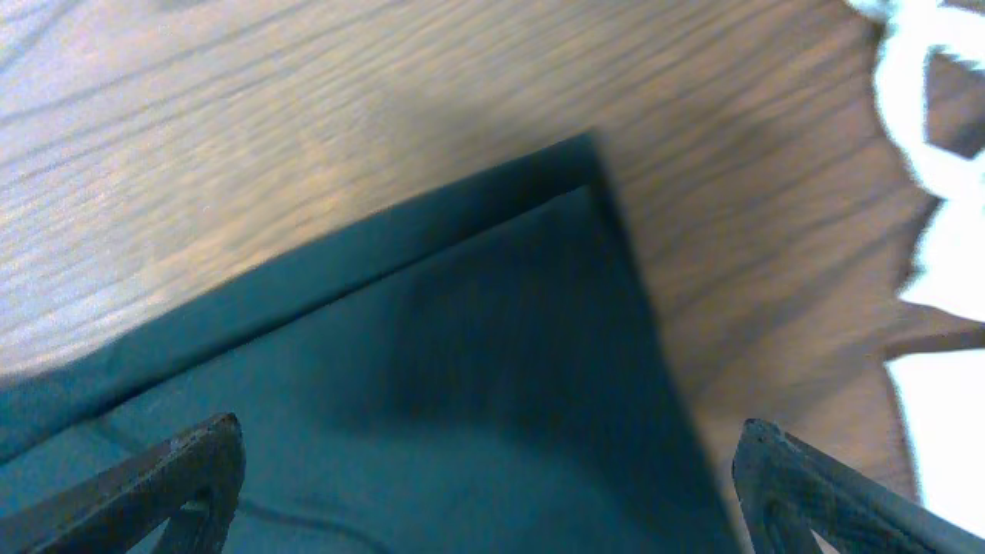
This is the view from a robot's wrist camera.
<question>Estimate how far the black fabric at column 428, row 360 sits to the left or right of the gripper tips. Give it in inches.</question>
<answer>0.8 in left</answer>
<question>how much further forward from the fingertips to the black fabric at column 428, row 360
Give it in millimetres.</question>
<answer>Roughly 66 mm</answer>
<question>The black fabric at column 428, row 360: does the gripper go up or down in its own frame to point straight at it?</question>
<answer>Down</answer>
